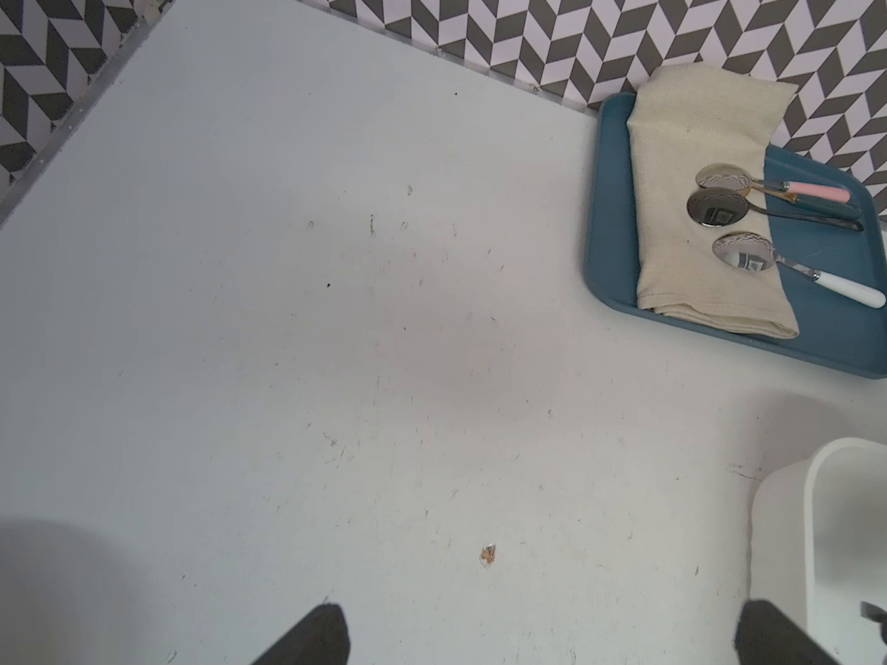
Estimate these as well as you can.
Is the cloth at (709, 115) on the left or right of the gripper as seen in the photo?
right
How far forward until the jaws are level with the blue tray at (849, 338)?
0.301 meters
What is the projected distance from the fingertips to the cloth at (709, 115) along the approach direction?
0.394 meters
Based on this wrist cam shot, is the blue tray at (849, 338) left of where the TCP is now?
no
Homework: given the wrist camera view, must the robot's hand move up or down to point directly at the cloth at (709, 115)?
up
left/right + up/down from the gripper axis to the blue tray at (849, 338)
right by 0.321 meters, then down by 0.079 meters
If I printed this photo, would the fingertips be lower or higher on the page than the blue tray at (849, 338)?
lower
